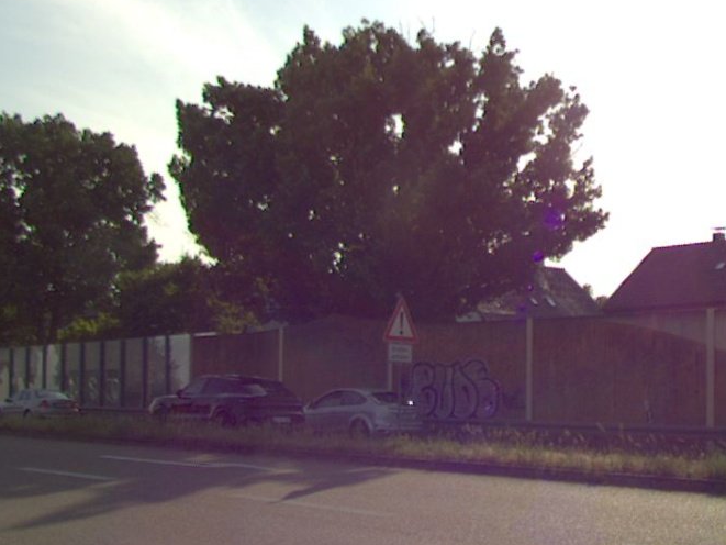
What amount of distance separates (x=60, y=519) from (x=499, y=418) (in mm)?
20527

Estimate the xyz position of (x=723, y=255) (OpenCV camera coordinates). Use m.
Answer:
(18.30, -0.91, 54.19)

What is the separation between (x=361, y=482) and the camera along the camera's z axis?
15.6 metres

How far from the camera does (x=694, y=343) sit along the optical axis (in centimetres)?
2651

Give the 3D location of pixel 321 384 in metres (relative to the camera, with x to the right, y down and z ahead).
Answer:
(-1.39, 3.73, 37.99)

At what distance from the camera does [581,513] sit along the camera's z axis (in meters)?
11.5

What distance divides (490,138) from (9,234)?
36855mm

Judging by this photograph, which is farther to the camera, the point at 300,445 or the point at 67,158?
the point at 67,158

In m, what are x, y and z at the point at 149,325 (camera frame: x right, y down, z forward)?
(-10.12, 2.55, 54.47)

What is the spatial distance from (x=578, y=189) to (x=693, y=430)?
1599cm

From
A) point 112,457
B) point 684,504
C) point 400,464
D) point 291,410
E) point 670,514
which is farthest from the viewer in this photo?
point 291,410

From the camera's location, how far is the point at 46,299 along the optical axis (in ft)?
214

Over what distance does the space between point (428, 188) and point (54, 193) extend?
117 ft

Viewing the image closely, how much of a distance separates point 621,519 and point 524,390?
20089 mm

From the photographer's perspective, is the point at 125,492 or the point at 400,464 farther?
the point at 400,464

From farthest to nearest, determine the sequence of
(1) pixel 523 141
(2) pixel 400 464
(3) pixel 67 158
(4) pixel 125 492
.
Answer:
(3) pixel 67 158, (1) pixel 523 141, (2) pixel 400 464, (4) pixel 125 492

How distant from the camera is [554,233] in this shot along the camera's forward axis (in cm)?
4138

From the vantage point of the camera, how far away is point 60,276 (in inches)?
2488

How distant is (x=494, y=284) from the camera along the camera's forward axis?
137 feet

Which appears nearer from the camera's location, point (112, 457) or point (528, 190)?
point (112, 457)

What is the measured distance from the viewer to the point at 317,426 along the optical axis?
79.6 ft

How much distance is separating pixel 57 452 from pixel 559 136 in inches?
952

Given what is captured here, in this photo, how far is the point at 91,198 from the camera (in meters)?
70.9
